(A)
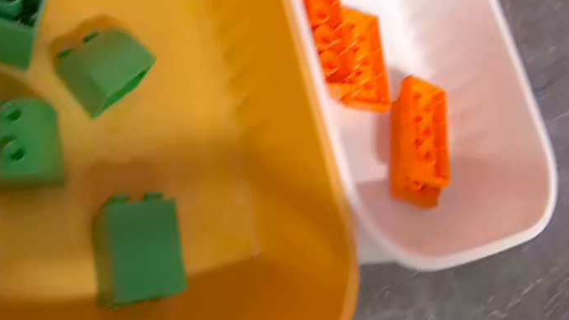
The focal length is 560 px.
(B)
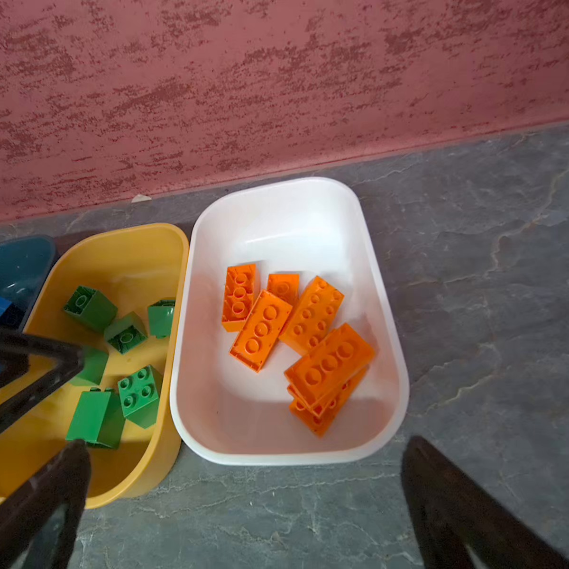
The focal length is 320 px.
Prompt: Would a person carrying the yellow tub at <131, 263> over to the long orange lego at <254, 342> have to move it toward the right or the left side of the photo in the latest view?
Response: Right.

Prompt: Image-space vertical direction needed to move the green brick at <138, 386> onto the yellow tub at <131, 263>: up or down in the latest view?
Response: Up.

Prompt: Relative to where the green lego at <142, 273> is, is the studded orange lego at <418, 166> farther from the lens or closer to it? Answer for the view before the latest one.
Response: Farther.

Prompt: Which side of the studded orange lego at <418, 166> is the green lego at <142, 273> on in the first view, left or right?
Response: Left.

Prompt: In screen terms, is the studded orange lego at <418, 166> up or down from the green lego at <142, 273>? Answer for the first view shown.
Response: Up.

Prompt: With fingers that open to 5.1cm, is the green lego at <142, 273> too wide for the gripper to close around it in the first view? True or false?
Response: False.

